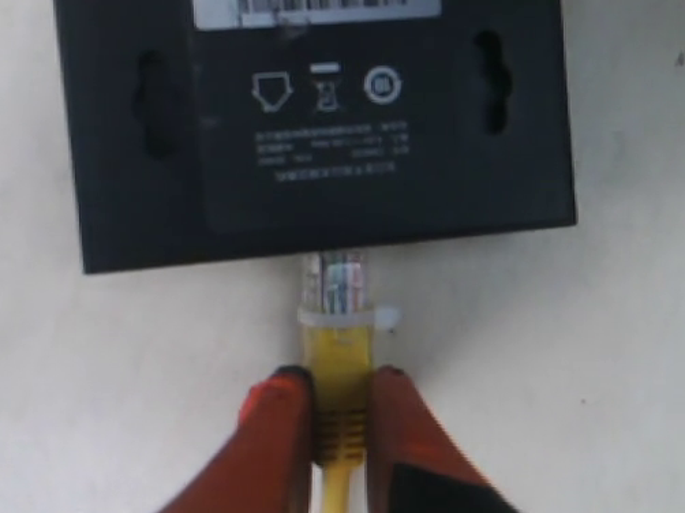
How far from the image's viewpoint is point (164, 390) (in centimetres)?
12.8

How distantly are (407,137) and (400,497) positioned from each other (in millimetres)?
53

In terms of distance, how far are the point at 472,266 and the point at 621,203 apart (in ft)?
0.11

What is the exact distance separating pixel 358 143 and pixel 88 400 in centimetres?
7.1

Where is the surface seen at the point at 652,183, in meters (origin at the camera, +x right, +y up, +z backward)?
(0.064, 0.015, -0.141)

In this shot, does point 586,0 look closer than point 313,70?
No

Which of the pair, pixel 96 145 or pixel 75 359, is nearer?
pixel 96 145

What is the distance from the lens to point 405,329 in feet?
0.44

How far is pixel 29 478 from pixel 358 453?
61 millimetres

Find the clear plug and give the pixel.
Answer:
(336,285)

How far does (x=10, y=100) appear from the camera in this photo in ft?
0.40

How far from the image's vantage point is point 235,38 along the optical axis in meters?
0.10

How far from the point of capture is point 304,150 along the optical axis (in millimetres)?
102

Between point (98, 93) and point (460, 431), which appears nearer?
point (98, 93)

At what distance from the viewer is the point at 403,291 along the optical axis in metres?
0.13

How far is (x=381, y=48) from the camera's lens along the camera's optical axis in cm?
10.3

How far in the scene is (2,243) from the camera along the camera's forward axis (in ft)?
0.40

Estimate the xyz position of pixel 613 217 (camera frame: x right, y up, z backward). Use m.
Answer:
(0.056, 0.008, -0.140)
